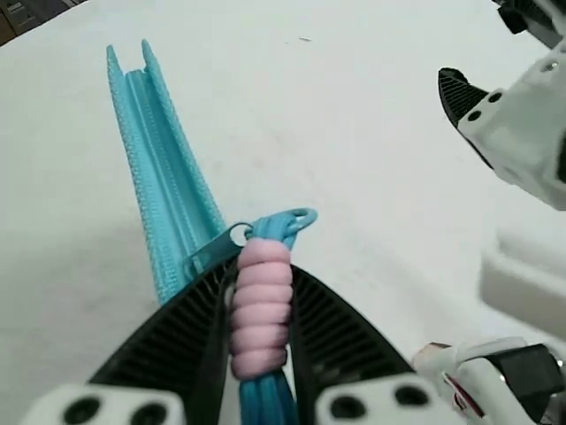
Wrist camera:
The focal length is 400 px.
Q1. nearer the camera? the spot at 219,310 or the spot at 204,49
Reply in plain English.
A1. Closer: the spot at 219,310

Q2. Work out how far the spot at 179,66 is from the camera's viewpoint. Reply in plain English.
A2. Its depth is about 15.7 in.

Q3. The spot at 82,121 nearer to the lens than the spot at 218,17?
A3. Yes

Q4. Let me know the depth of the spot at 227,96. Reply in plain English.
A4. It's roughly 15.5 in from the lens.

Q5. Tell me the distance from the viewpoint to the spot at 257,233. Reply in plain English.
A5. It's about 5.3 in away.

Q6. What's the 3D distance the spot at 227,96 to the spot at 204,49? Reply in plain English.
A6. My estimate is 2.4 in.

